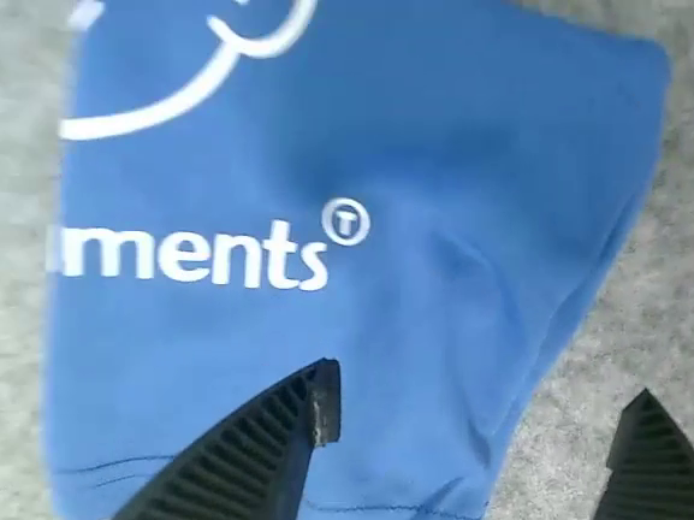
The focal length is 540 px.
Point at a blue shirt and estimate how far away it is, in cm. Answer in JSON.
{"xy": [378, 181], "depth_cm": 14.1}
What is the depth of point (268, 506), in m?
0.089
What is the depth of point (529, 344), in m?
0.163
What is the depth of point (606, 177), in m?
0.145
